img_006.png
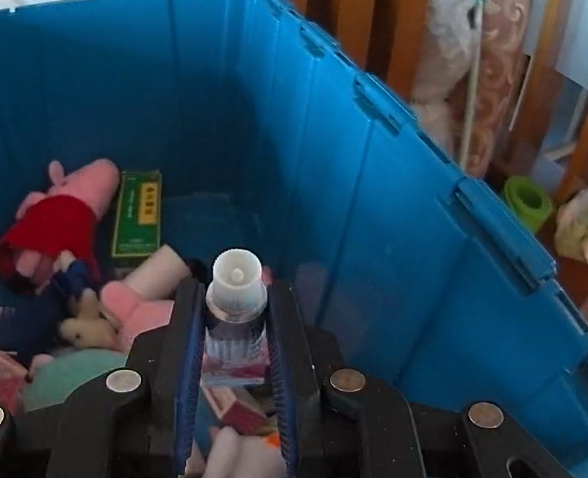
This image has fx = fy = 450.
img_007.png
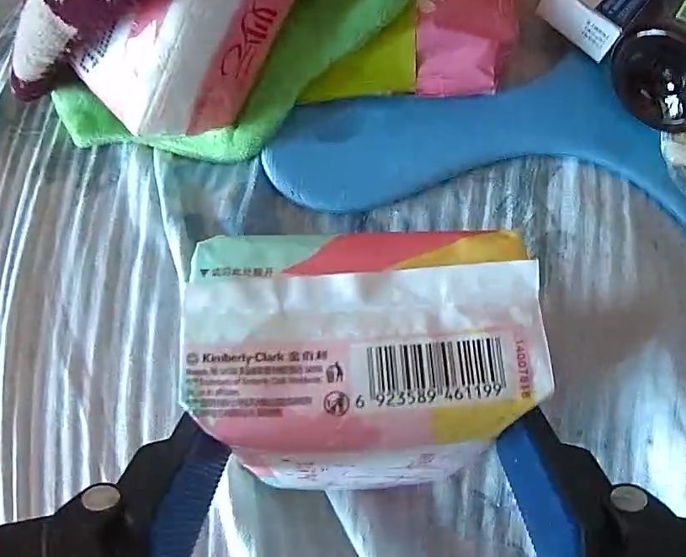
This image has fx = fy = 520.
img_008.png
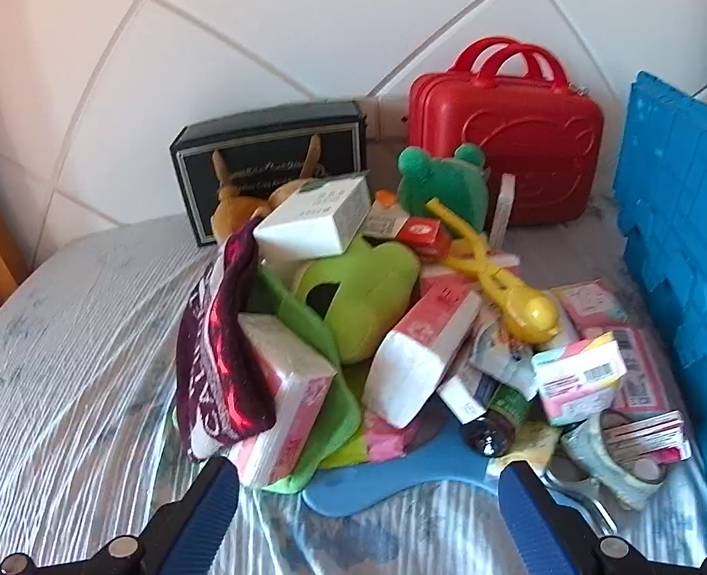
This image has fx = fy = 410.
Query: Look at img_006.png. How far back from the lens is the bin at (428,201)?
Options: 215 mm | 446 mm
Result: 215 mm
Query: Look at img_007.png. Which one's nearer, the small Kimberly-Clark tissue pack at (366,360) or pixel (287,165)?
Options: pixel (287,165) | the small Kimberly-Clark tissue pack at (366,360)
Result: the small Kimberly-Clark tissue pack at (366,360)
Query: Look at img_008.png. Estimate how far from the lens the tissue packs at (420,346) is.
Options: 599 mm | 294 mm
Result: 294 mm
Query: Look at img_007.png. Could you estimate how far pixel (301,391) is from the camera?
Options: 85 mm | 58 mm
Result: 85 mm
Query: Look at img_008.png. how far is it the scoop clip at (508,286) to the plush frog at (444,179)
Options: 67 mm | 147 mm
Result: 147 mm
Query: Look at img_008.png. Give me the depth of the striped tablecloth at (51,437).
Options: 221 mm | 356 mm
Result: 356 mm
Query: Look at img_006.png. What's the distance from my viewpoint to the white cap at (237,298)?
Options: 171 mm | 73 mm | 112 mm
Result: 112 mm
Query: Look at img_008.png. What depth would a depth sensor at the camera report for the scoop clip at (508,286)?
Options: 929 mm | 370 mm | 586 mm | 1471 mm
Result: 370 mm
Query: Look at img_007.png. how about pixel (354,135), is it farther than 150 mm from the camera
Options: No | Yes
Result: Yes
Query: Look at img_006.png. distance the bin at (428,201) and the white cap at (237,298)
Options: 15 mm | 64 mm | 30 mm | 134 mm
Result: 134 mm
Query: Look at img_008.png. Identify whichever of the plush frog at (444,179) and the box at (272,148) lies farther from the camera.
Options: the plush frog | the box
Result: the box
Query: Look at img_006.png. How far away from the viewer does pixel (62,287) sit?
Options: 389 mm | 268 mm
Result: 389 mm
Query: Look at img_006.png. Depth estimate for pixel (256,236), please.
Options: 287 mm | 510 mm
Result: 510 mm
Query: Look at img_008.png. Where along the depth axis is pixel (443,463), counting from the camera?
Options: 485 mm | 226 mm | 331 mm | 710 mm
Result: 331 mm
